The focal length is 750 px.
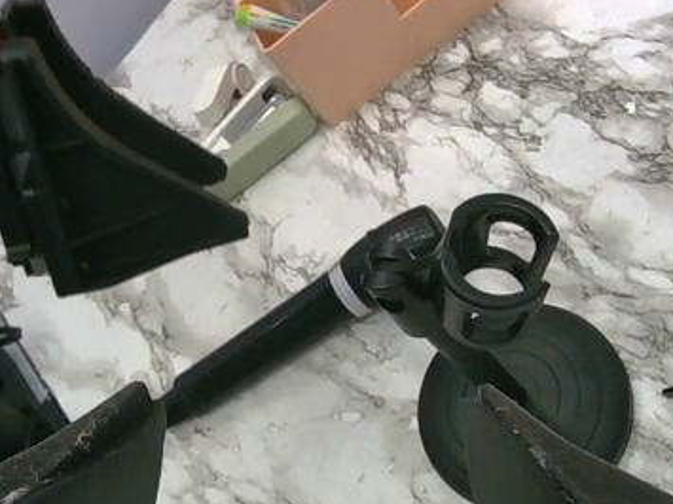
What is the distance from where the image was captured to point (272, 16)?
0.498m

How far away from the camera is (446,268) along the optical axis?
23.1 cm

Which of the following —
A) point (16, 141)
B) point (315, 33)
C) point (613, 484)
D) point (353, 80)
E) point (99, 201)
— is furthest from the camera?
point (353, 80)

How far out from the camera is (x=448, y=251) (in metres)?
0.235

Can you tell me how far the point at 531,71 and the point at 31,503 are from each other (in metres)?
0.455

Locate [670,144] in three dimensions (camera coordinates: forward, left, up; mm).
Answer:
(417, -186, 59)

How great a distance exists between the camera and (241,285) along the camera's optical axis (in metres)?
0.530

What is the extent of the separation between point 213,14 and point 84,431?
0.628 metres

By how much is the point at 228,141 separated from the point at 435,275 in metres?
0.352

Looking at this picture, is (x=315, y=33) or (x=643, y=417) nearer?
(x=643, y=417)

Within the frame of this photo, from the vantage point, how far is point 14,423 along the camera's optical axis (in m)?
0.536

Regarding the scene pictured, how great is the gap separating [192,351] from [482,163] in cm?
23.8

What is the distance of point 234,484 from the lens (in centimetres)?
46.2

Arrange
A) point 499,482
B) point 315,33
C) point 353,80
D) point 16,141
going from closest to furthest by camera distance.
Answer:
point 499,482 < point 16,141 < point 315,33 < point 353,80

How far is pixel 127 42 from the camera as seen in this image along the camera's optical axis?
78.2cm

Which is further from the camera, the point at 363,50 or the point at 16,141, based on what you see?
the point at 363,50

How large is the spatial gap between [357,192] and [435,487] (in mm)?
209

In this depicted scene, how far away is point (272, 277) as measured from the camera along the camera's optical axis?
0.520 meters

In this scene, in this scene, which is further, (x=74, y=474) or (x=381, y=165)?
(x=381, y=165)

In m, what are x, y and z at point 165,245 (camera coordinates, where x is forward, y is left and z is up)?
(0.321, 0.073, 0.003)

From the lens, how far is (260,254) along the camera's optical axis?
0.534m

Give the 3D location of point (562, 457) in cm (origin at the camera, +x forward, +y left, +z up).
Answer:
(9.8, -3.0, -2.8)

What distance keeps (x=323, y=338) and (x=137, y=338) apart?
0.165 m
